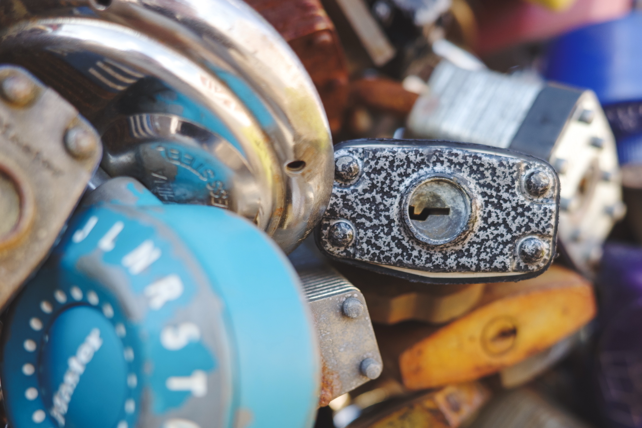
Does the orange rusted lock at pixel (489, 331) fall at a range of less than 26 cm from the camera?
Yes.
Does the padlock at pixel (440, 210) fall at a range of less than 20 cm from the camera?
Yes.
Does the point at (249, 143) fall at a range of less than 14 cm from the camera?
Yes.
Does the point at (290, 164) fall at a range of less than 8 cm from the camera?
No.
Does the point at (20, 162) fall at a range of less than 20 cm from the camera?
Yes.
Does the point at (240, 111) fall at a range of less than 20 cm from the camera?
Yes.
